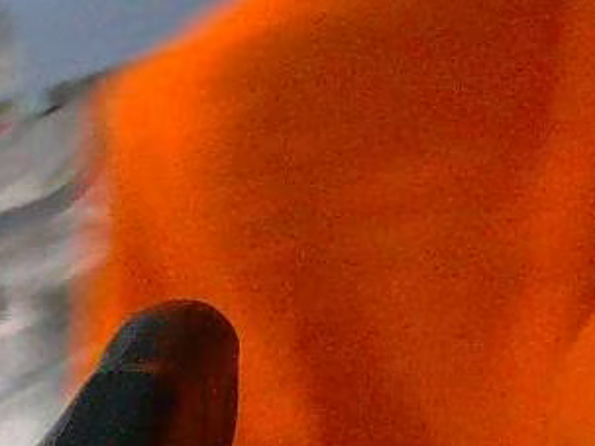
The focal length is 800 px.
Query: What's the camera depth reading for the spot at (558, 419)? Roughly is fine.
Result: Roughly 9 cm
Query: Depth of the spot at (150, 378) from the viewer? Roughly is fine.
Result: Roughly 8 cm
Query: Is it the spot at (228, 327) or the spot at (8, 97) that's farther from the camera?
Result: The spot at (8, 97)
